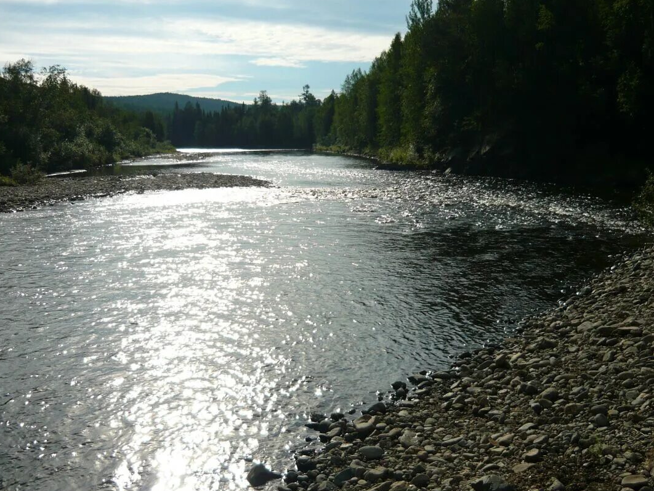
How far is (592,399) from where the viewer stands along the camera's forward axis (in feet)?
30.8

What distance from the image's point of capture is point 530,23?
2459 inches

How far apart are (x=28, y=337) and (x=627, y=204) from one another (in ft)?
115

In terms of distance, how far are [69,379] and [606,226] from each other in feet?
85.8

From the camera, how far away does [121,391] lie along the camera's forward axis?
459 inches

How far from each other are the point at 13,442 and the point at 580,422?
9.30 m

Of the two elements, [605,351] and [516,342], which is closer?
[605,351]

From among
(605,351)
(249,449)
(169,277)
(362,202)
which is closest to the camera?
(249,449)

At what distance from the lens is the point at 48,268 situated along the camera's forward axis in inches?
863

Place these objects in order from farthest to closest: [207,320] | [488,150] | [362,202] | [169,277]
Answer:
[488,150] → [362,202] → [169,277] → [207,320]

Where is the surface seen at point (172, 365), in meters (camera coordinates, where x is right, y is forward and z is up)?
(-3.58, 13.09, -2.76)

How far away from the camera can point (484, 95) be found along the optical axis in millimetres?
68417

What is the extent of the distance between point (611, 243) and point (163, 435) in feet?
70.3

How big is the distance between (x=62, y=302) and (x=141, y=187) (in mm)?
36292

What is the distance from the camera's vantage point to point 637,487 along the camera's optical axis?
6620 mm

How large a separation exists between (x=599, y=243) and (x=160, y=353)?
19528mm

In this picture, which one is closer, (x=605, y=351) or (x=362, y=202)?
(x=605, y=351)

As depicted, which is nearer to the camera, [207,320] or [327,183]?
[207,320]

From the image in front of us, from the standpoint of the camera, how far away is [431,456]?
8.37 metres

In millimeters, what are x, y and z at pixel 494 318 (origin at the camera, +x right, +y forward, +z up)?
(4662, 15909, -2044)

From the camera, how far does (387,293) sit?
61.3ft

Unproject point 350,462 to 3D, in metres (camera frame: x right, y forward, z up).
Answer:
(0.35, 8.64, -3.30)

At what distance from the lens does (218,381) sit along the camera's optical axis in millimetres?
12251
